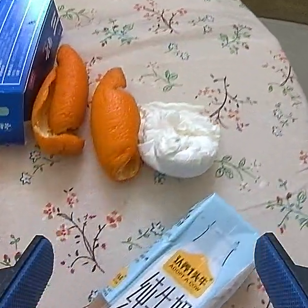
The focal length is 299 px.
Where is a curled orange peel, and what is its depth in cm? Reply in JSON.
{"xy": [116, 132], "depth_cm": 19.4}
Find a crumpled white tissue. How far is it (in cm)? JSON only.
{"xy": [182, 144], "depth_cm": 18.6}
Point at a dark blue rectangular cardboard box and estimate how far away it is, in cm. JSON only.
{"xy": [5, 74], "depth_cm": 19.0}
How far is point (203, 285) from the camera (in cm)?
15.5
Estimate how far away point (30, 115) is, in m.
0.20
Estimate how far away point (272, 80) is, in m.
0.26
